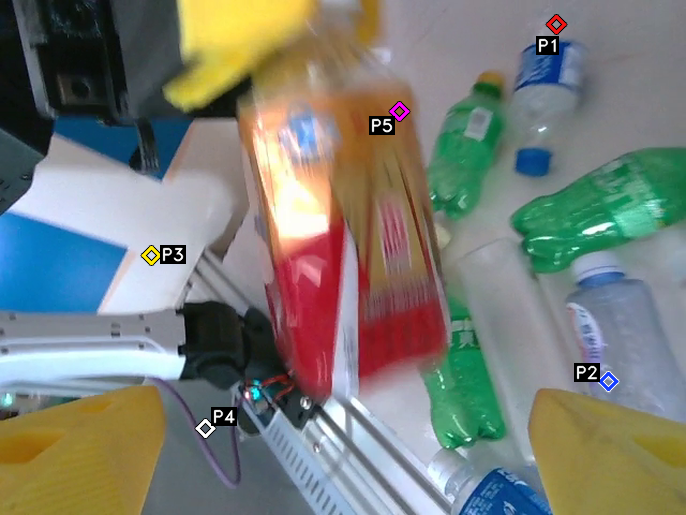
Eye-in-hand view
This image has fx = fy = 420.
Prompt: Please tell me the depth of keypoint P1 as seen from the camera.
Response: 0.373 m

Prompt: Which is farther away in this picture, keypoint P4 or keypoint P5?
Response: keypoint P4

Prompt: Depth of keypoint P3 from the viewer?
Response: 0.727 m

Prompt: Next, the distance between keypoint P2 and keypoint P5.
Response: 0.249 m

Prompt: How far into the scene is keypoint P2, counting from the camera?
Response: 0.275 m

